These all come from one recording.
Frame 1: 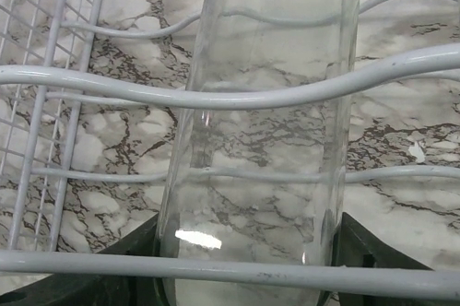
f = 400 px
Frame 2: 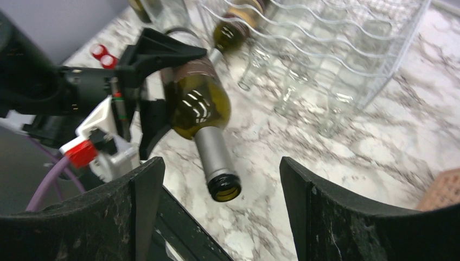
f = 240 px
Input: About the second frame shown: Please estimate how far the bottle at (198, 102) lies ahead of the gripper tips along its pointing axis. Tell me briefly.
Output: Something like 10.0 centimeters.
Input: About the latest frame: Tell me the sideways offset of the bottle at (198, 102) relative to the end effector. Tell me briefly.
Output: Just about 2.9 centimeters left.
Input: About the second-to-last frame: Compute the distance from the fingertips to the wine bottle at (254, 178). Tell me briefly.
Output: Roughly 4.1 centimeters.
